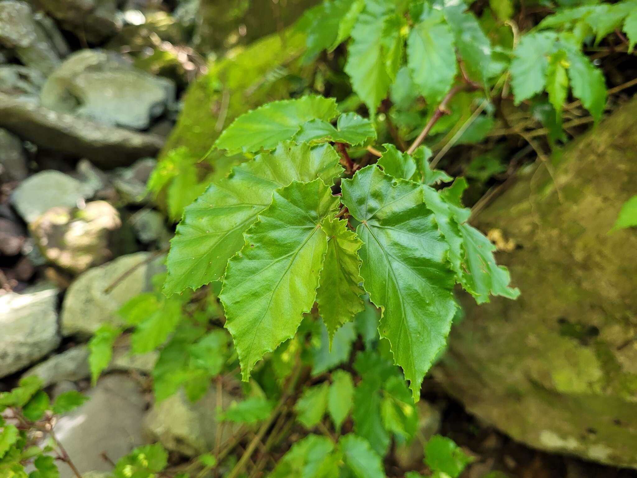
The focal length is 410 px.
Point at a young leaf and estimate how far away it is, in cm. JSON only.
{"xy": [403, 268], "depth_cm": 19.4}
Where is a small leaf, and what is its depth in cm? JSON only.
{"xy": [276, 271], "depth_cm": 19.0}
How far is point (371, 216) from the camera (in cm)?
20.2
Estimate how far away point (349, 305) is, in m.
0.203
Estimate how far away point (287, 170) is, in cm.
21.1
